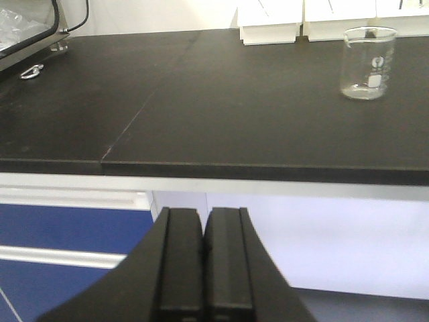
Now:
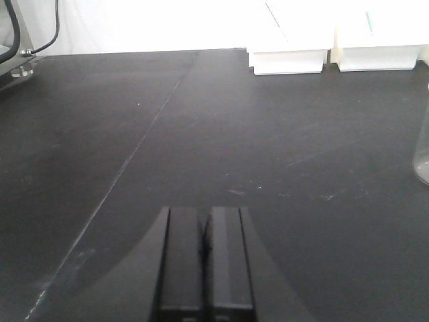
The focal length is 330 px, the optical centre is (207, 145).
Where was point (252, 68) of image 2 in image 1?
[242, 40]
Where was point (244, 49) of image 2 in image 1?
[237, 28]
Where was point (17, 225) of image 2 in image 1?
[85, 125]
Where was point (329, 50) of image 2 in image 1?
[301, 25]
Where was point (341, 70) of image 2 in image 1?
[310, 40]
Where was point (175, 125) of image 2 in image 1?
[183, 76]
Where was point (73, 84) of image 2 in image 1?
[102, 55]
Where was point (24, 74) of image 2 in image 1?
[60, 48]
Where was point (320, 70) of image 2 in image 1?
[293, 41]
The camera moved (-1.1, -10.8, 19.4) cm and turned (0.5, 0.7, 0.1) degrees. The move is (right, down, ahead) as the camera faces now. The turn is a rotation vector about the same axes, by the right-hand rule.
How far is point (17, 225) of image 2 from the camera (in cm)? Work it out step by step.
In image 1: (85, 125)
Lens distortion: small
With the camera's turn undone = (85, 125) rotated by (-0.5, -0.7, -0.1) degrees = (80, 128)
Shift in y = 128 - 225 = -97 px
Pixels from centre = 128 - 145 = -17 px
Depth = (focal length * move down - pixels from centre * move ahead) / shift = (330 * (-10.8) - (-17) * 19.4) / (-97) = (-3564 - (-329.8)) / (-97) = -3234.2 / (-97) = 33.3 cm
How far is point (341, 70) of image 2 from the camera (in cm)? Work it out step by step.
In image 1: (310, 40)
Lens distortion: small
With the camera's turn undone = (310, 40) rotated by (-0.5, -0.7, -0.1) degrees = (305, 43)
Shift in x = 305 - 341 = -36 px
Pixels from centre = 305 - 207 = 98 px
Depth = (focal length * move right - pixels from centre * move ahead) / shift = (330 * (-1.1) - 98 * 19.4) / (-36) = (-363 - 1901.2) / (-36) = -2264.2 / (-36) = 62.9 cm
